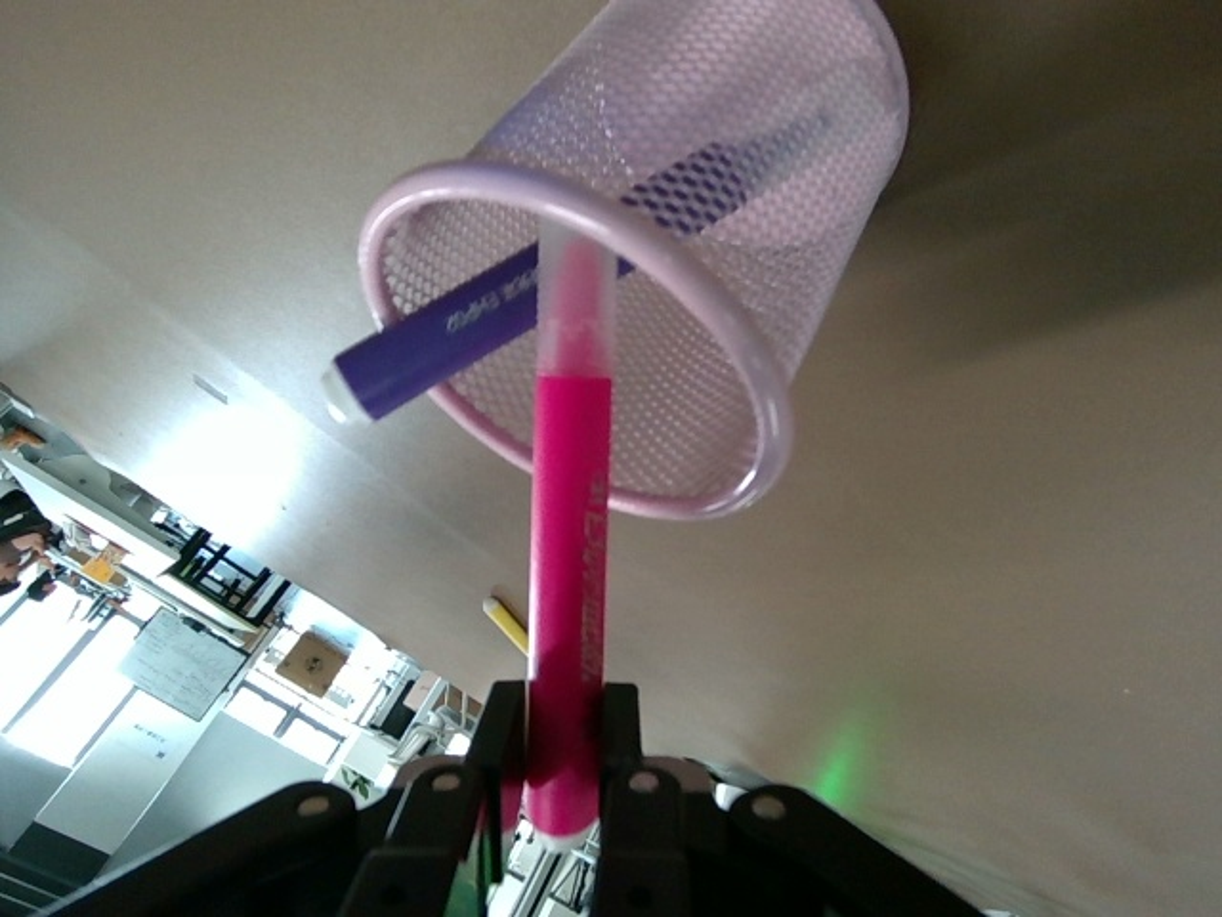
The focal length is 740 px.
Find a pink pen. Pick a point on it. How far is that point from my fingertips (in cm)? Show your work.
Where the fingertips would meet: pixel (567, 730), depth ≈ 16.4 cm
Pink pen: pixel (575, 266), depth ≈ 12.4 cm
Ahead = object depth - fingertip depth = 12.4 - 16.4 = -4.0 cm
Right of the fingertips ≈ 0.4 cm
Down from the fingertips ≈ -9.3 cm
Distance = √(ahead² + right² + down²) = √((-4.0)² + 0.4² + (-9.3)²) = 10.1 cm
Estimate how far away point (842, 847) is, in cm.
10.1
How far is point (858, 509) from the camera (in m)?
0.30
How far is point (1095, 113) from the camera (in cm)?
14.9
